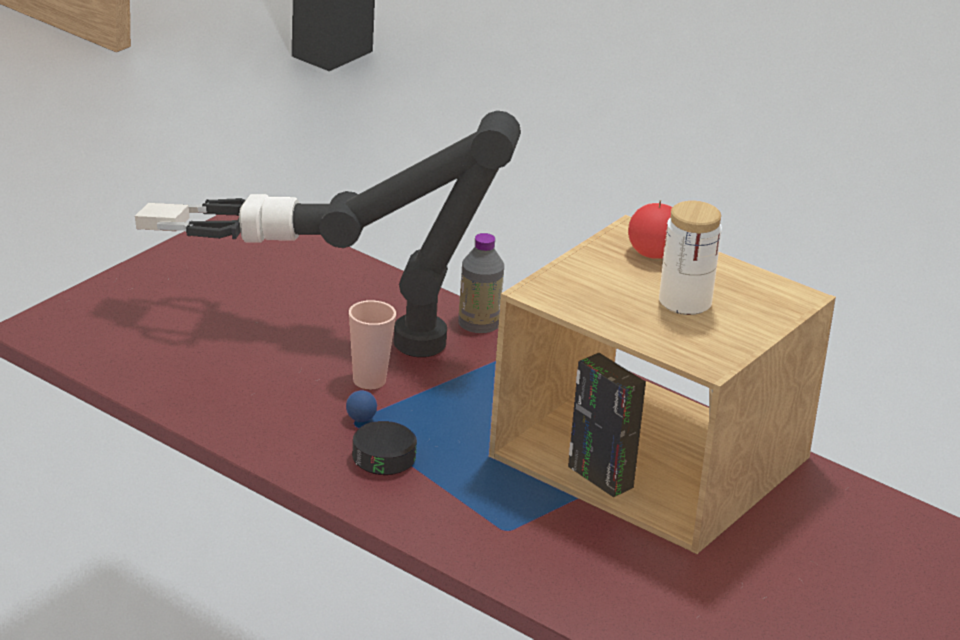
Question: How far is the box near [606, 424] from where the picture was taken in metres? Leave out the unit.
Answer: 2.93

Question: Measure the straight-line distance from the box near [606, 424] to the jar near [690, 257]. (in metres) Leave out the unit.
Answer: 0.25

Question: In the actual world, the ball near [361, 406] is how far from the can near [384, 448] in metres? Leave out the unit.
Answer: 0.11

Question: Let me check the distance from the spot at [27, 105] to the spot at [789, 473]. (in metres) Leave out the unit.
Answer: 3.08

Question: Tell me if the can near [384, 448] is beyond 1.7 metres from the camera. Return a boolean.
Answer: true

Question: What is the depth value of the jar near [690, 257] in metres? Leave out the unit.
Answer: 2.85

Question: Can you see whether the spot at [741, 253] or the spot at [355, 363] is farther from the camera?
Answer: spot at [741, 253]

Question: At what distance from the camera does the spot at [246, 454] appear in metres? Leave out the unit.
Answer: 3.01

